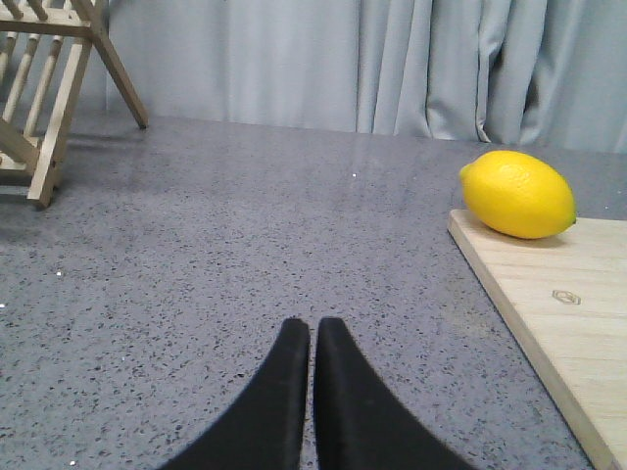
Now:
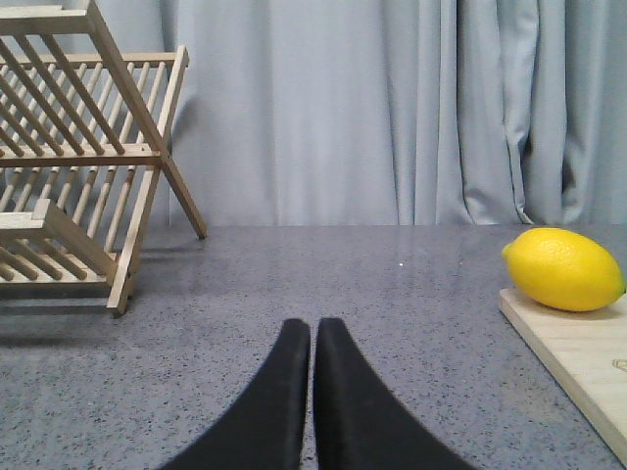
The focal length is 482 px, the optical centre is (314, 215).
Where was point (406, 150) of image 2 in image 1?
[372, 51]
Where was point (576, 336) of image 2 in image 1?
[520, 263]
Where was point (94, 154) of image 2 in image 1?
[11, 17]
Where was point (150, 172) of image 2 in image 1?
[79, 46]
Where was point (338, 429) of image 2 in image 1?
on the gripper
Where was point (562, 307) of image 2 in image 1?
[510, 233]
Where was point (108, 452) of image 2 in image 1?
[19, 361]
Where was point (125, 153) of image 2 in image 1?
[49, 19]
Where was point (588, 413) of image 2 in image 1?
[522, 342]
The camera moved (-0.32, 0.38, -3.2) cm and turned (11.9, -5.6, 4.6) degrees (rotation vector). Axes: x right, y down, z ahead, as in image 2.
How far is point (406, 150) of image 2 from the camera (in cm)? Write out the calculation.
In image 1: (372, 51)
Lens distortion: small
Without the rotation = (372, 51) rotated by (-11.9, 5.6, -4.6) degrees = (408, 149)
Disparity in x = 408 − 406 = 2 px, too small to triangulate
Estimated depth ≈ 76.3 cm
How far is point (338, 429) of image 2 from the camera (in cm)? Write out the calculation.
In image 1: it moves with the camera, so can't triangulate
Estimated depth ≈ 7.6 cm
